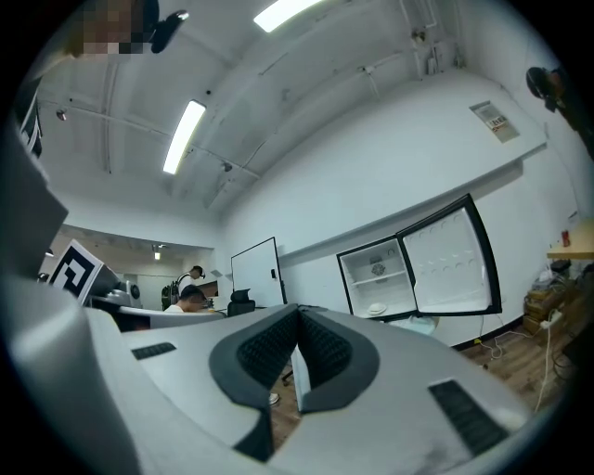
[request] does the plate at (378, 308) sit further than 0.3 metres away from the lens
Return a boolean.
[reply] True
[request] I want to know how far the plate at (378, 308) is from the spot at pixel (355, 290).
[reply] Just about 0.20 metres.
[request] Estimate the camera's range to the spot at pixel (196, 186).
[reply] Roughly 2.58 metres from the viewpoint.
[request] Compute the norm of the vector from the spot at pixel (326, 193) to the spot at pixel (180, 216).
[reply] approx 3.14 metres
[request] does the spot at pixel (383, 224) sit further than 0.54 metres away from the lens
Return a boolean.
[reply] True
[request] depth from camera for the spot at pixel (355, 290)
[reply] 0.90 metres from the camera.
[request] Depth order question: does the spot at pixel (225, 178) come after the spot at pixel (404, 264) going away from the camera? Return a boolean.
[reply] True
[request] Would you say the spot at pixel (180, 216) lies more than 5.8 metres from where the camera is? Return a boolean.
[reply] False
